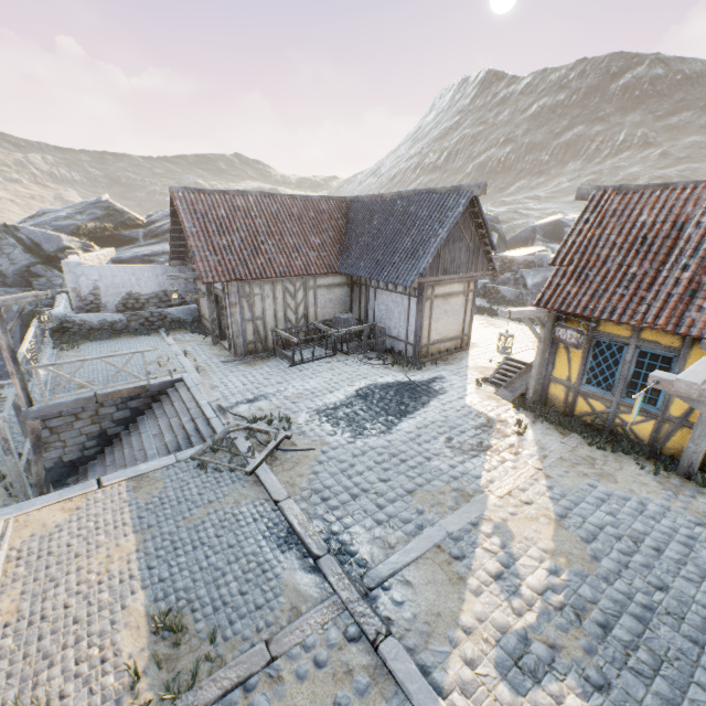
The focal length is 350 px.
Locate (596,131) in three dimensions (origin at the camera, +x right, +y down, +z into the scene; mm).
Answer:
(52756, -47971, 76562)

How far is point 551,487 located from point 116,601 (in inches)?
296

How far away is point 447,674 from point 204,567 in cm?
359

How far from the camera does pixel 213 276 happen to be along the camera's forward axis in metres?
12.0

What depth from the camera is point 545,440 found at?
851 centimetres

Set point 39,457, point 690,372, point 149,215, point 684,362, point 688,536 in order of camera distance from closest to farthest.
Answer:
point 690,372 → point 688,536 → point 684,362 → point 39,457 → point 149,215

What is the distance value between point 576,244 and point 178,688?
37.0ft

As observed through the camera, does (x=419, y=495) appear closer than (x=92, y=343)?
Yes

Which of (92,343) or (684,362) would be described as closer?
(684,362)

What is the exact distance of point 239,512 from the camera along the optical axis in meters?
6.35

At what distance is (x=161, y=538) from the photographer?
5.80 meters

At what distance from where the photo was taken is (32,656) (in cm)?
422

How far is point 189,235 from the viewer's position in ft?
40.3

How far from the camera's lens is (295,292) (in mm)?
13906

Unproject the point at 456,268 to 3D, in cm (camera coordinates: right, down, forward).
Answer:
(377, -309, 1291)

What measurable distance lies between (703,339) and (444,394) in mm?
5818

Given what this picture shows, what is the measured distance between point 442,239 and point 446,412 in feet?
18.3

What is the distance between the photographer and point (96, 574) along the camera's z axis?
17.1 ft

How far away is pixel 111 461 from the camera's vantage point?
10.5m

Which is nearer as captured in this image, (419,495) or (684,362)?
(419,495)

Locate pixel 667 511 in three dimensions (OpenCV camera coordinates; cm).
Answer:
(574, 289, 644)

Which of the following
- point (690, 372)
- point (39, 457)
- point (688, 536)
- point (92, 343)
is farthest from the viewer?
point (92, 343)

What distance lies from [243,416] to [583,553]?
7.68m
